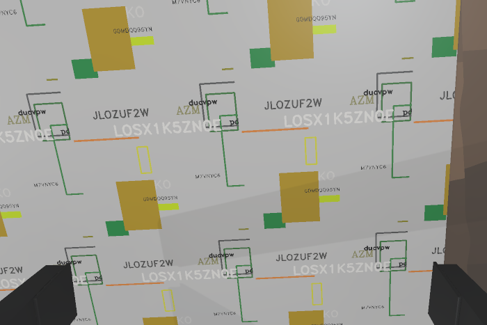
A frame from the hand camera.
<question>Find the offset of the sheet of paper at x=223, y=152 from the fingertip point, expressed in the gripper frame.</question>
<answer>Left: 1.0 centimetres, up: 3.9 centimetres, forward: 1.6 centimetres.</answer>
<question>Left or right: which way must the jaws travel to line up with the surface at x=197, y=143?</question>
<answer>Left.</answer>
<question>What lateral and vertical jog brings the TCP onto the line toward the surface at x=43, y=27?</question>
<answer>Left: 6.1 centimetres, up: 7.7 centimetres.</answer>
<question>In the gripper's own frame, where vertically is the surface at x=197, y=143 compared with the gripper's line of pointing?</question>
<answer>Up: 4.2 centimetres.</answer>
